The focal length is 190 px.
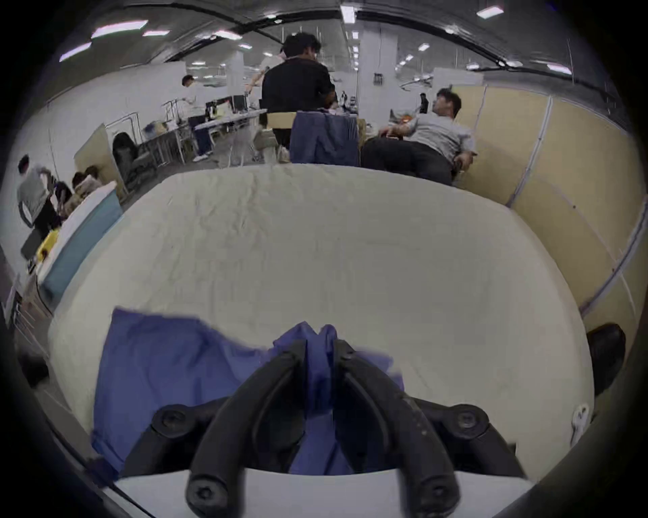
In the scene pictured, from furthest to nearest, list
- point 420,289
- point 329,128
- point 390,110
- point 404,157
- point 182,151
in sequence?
point 390,110
point 182,151
point 404,157
point 329,128
point 420,289

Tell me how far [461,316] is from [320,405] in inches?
13.61

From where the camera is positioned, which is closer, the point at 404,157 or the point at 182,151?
the point at 404,157

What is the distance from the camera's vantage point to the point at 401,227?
18.91 inches

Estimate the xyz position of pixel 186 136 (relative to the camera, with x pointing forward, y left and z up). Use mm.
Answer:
(2412, 2505, 2239)

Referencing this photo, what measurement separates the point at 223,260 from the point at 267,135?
1745mm

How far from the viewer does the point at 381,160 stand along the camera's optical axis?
99.7 cm

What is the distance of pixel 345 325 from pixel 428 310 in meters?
0.159

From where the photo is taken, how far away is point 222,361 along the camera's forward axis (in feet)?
0.739

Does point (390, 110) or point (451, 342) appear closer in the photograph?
point (451, 342)

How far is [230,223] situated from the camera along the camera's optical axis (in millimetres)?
476

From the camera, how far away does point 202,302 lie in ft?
1.020

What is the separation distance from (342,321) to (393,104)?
6.459m

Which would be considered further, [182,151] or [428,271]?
[182,151]

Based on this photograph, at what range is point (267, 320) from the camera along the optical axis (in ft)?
0.976

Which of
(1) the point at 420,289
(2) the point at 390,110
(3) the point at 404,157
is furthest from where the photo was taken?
(2) the point at 390,110

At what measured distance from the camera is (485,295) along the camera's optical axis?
0.329m

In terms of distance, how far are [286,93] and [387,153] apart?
2.230 ft

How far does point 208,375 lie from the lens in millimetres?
204

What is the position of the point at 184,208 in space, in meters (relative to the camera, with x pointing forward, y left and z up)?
(0.543, 0.492, 0.180)

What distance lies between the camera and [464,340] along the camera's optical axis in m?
0.264

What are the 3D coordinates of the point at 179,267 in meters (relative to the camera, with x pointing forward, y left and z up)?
(0.364, 0.338, -0.020)

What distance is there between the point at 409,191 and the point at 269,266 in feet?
1.858
